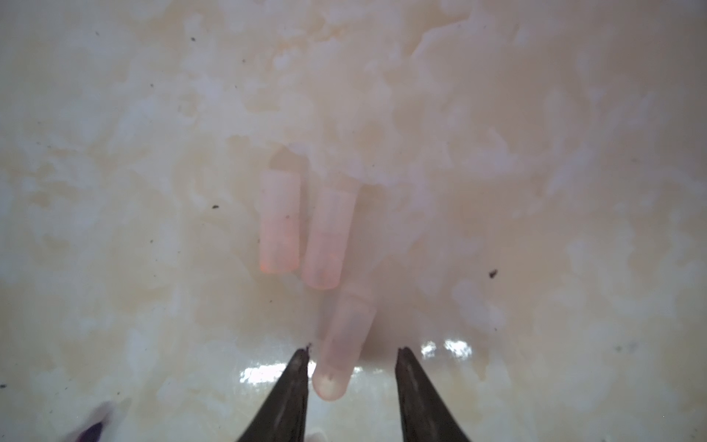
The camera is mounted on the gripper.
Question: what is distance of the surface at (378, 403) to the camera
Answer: Roughly 11.0 cm.

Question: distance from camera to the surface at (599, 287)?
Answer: Roughly 10.2 cm.

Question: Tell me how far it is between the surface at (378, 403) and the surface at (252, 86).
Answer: Roughly 13.8 cm.

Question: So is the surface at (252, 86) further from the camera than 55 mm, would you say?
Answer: Yes.

